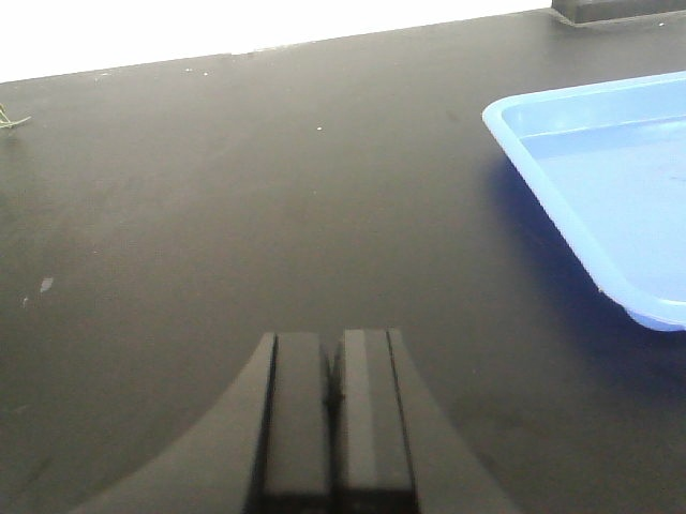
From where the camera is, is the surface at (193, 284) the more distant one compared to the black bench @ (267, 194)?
No.
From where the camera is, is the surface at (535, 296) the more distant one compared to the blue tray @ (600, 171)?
No.
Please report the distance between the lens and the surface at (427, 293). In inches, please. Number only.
12.1
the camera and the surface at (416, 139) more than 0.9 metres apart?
No.
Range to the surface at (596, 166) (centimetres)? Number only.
38.9
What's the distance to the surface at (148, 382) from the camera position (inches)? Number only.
11.0
